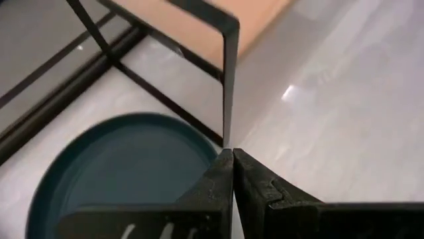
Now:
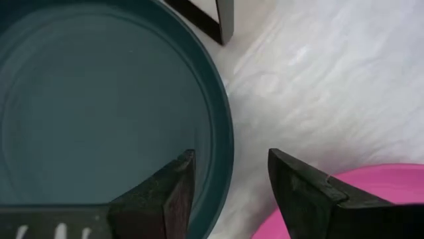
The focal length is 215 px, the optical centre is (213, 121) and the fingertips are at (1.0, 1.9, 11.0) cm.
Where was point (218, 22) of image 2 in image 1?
[222, 136]
